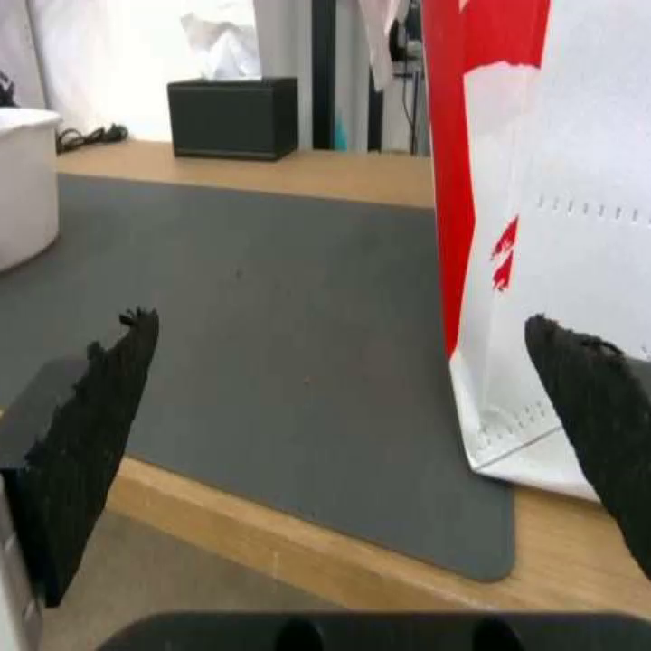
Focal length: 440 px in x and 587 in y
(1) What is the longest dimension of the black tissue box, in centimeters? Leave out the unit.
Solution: 22.7
